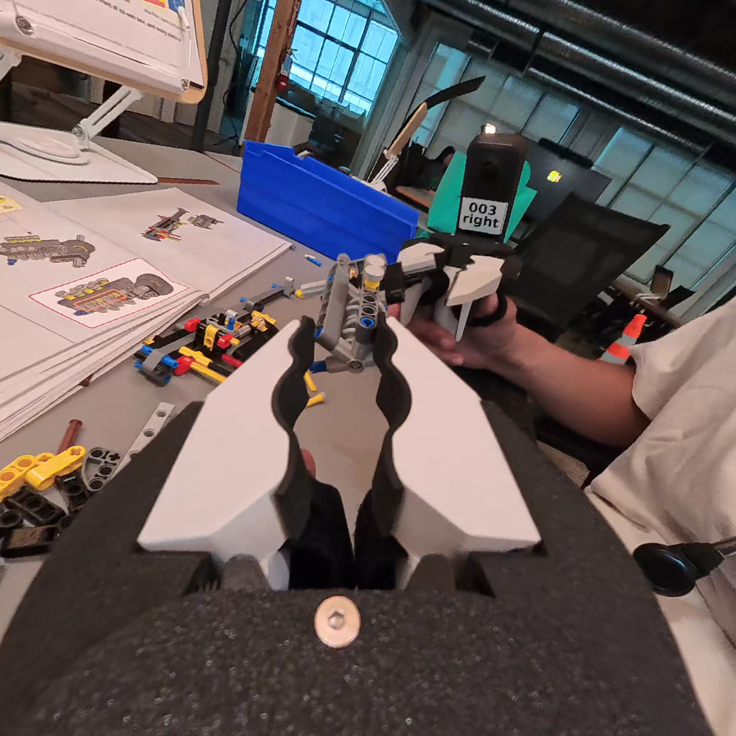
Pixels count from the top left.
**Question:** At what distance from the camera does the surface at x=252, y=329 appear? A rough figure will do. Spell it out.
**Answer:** thirty-two centimetres

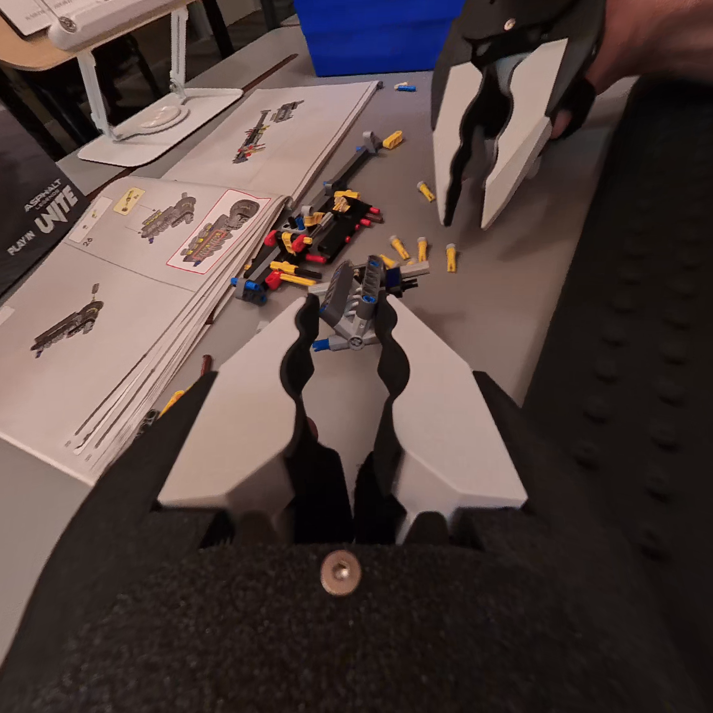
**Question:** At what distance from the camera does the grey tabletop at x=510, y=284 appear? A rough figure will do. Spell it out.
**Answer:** twenty-two centimetres

